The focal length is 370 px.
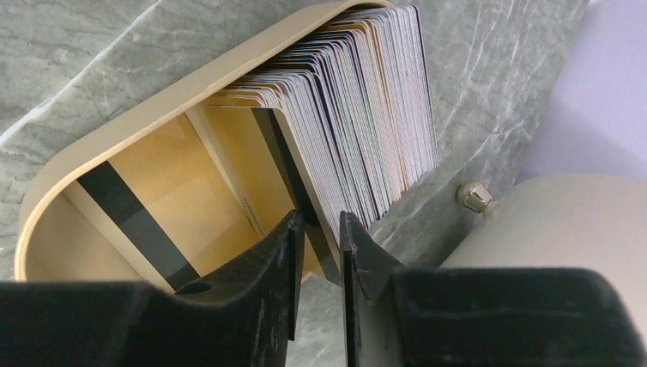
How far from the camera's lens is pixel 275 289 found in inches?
3.27

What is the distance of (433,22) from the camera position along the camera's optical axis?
254mm

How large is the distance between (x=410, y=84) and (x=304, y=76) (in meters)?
0.058

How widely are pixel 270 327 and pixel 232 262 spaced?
2.4 centimetres

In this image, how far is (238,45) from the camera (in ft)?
0.573

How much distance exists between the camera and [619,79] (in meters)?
0.413

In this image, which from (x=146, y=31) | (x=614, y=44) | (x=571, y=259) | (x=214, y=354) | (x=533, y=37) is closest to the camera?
(x=214, y=354)

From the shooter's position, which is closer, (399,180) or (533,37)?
(399,180)

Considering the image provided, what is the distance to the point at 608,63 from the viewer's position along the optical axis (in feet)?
1.395

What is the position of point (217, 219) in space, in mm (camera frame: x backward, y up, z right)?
(-186, -18, -52)

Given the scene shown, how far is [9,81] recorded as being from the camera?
0.425 ft

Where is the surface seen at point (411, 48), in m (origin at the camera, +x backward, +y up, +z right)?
(-0.158, 0.058, 0.038)

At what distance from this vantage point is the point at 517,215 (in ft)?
0.894

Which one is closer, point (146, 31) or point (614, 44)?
point (146, 31)

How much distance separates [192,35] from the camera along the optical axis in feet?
0.528

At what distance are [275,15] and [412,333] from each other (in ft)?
0.592

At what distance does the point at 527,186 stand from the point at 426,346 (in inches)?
12.27
